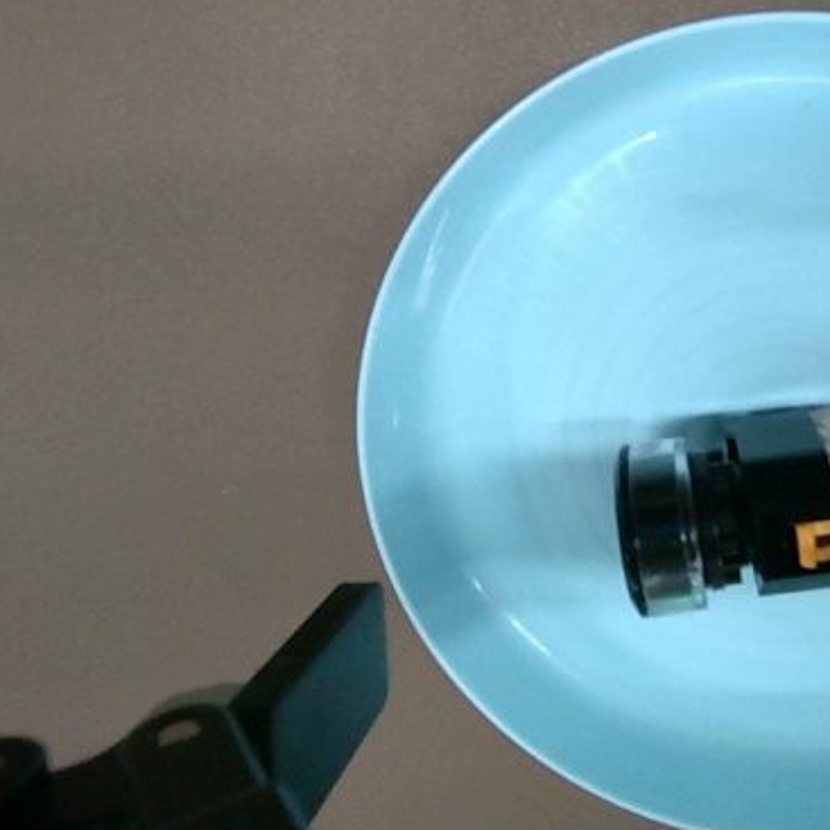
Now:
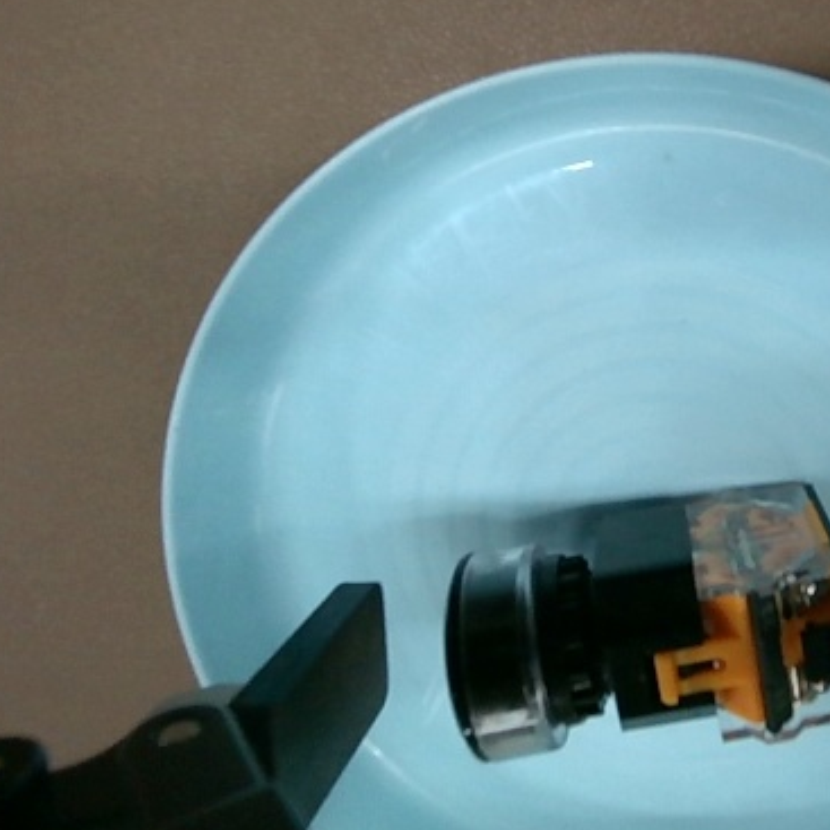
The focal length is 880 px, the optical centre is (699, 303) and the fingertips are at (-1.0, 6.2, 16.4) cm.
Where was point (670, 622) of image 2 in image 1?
[810, 498]
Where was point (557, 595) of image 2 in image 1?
[709, 478]
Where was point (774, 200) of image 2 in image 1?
out of view
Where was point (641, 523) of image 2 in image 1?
[773, 424]
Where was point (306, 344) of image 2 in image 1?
[476, 264]
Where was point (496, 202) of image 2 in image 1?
[652, 142]
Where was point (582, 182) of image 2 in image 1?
[730, 126]
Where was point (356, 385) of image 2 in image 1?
[520, 300]
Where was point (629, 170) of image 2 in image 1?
[773, 117]
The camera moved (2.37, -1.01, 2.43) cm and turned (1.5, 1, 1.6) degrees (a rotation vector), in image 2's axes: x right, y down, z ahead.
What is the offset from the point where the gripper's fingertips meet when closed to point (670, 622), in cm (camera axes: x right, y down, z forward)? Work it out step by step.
Same point in image 1: (810, 498)
Lens distortion: small
Without the rotation = (810, 498) rotated by (-1.5, -1, -1.6) degrees = (801, 519)
Shift in x = 801 - 670 = 131 px
Pixels from centre = 801 - 699 = 102 px
Depth = (focal length * move right - pixels from centre * move ahead) / shift = (880 * 2.37 - 102 * 2.43) / 131 = (2085.6 - 247.86) / 131 = 1837.74 / 131 = 14.0 cm
Right of the camera = (x - centre x) * depth / focal length = (670 - 699) * 14.0 / 880 = -0.5 cm
Down from the camera = (y - centre y) * depth / focal length = (622 - 303) * 14.0 / 880 = 5.1 cm
Offset = (right, down, depth) - fingertips = (-0.5, 5.1, 14.0) - (-1.0, 6.2, 16.4) = (0.5, -1.1, -2.4) cm
Would the fingertips close on that exact spot? maybe
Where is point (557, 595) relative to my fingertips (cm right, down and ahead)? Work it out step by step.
Same point in image 1: (709, 478)
Lens distortion: small
Without the rotation = (709, 478) rotated by (-1.5, -1, -1.6) degrees = (699, 502)
Shift in x = 699 - 557 = 142 px
Pixels from centre = 699 - 699 = 0 px
Depth = (focal length * move right - pixels from centre * move ahead) / shift = (880 * 2.37 - 0 * 2.43) / 142 = (2085.6 - 0) / 142 = 2085.6 / 142 = 14.7 cm
Right of the camera = (x - centre x) * depth / focal length = (557 - 699) * 14.7 / 880 = -2.4 cm
Down from the camera = (y - centre y) * depth / focal length = (595 - 303) * 14.7 / 880 = 4.9 cm
Offset = (right, down, depth) - fingertips = (-2.4, 4.9, 14.7) - (-1.0, 6.2, 16.4) = (-1.4, -1.3, -1.7) cm
Would the fingertips close on that exact spot? maybe
